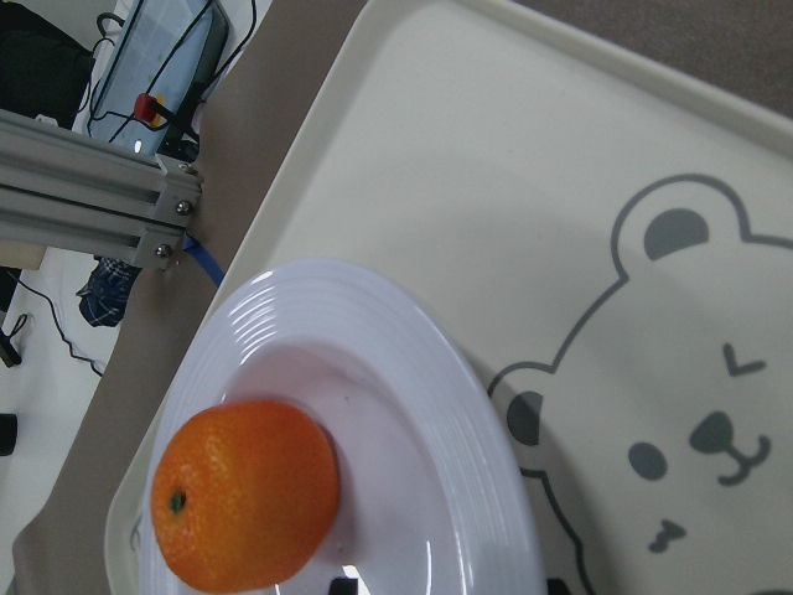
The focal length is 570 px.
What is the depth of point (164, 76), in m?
0.63
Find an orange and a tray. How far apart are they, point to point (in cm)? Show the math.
Orange: pixel (245, 476), depth ≈ 18.8 cm
Tray: pixel (579, 205), depth ≈ 18.2 cm
Gap in the image plane ≈ 13.9 cm
Depth gap = 18.8 − 18.2 = 0.6 cm
Straight-line distance = √(gap in the image plane² + depth gap²) = √(13.9² + 0.6²) = 13.9 cm
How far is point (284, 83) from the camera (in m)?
0.31
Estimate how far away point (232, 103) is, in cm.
35.0
